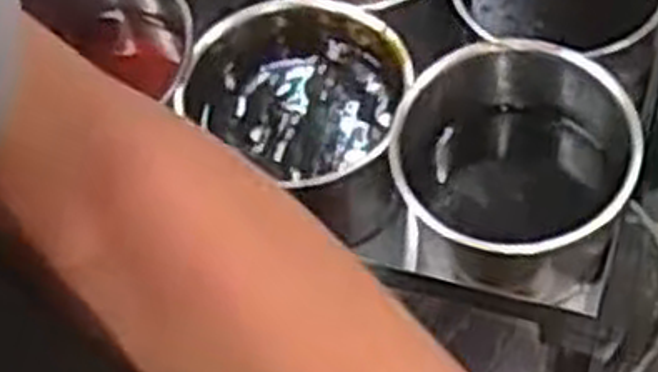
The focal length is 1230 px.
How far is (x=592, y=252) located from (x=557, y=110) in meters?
0.101

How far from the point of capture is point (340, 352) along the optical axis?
1.283 feet

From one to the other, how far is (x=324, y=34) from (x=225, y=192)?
0.487 meters

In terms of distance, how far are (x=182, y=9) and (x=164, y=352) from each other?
1.694 feet

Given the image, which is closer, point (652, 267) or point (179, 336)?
point (179, 336)

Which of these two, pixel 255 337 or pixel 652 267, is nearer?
pixel 255 337

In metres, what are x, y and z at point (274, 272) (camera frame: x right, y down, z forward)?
(-0.017, 0.028, 0.396)

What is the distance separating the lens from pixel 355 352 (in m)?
0.392

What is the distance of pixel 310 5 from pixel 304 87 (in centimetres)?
5.8

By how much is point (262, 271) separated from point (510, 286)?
0.444 m

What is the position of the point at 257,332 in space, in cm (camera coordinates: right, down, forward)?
(-2.3, 4.6, 39.2)

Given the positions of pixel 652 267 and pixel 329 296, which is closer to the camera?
pixel 329 296

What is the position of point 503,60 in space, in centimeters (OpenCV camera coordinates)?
(11.9, -8.5, 83.0)

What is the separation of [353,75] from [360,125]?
49 millimetres

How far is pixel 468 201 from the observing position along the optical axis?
0.842 metres

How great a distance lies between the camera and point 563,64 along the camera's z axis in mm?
816

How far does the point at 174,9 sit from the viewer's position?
2.902 feet

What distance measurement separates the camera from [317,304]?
0.395 m

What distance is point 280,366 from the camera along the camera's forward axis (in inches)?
15.40

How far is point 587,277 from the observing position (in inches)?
32.95

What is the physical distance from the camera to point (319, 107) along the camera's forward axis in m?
0.864
